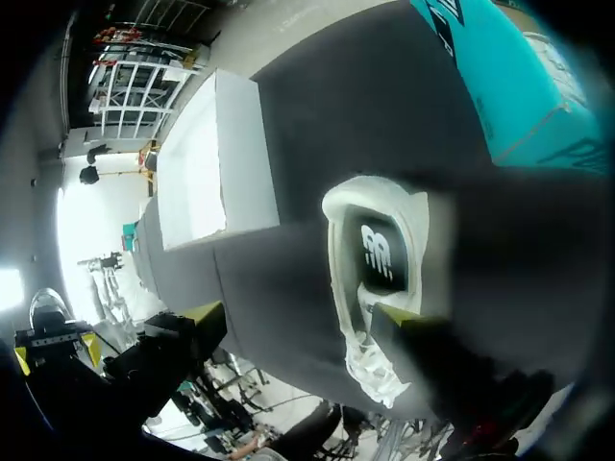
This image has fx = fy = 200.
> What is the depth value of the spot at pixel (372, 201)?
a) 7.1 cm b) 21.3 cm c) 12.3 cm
c) 12.3 cm
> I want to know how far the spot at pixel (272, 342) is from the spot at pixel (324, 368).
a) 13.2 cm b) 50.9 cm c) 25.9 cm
a) 13.2 cm
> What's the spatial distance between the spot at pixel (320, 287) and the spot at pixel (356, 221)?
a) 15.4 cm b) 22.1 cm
a) 15.4 cm
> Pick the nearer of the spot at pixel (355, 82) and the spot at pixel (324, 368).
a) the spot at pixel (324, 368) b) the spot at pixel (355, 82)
b) the spot at pixel (355, 82)
